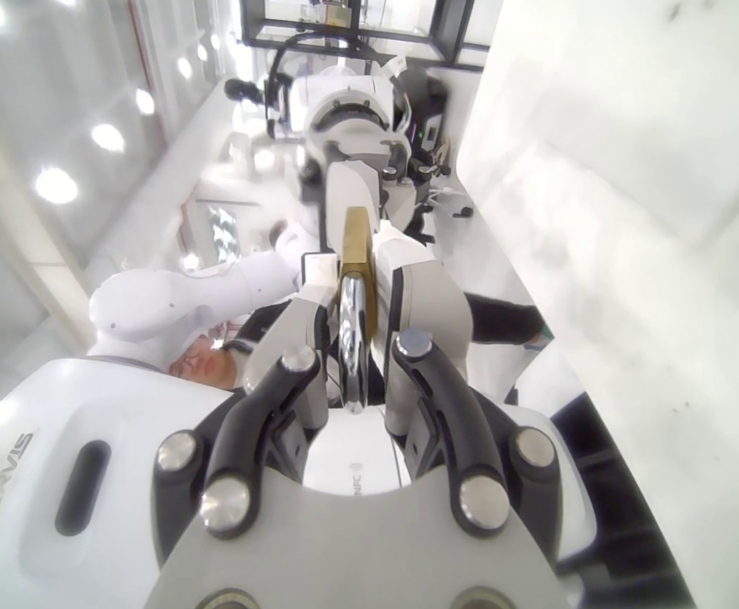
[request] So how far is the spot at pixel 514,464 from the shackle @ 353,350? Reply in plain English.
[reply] The distance is about 0.046m.
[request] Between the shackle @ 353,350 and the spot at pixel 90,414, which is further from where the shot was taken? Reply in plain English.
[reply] The spot at pixel 90,414 sits farther back.
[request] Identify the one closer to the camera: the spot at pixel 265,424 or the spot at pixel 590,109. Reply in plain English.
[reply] The spot at pixel 265,424 is closest.
